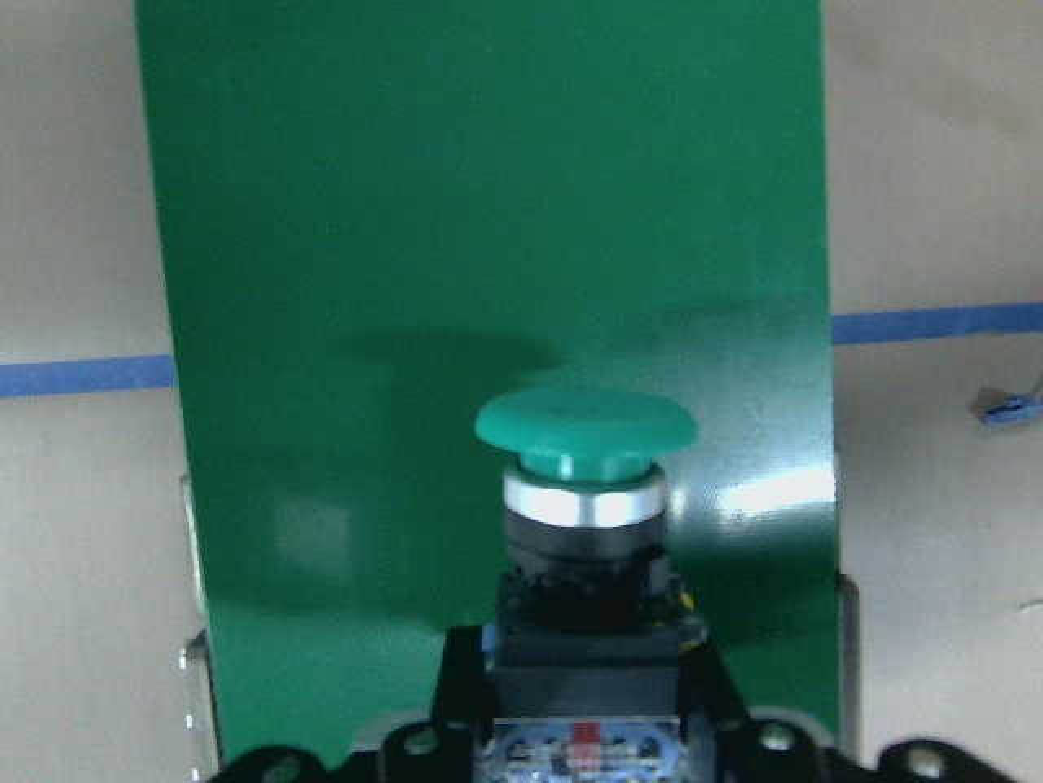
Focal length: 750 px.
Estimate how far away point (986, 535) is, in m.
0.264
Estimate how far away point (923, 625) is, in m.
0.266
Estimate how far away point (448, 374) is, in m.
0.167
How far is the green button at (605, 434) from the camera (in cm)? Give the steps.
Real span: about 4.1 cm
Edges: (478, 434), (695, 434)
Apparent span = 695 - 478 = 217 px
Depth = focal length * real span / apparent span = 750 * 4.1 / 217 = 14.2 cm
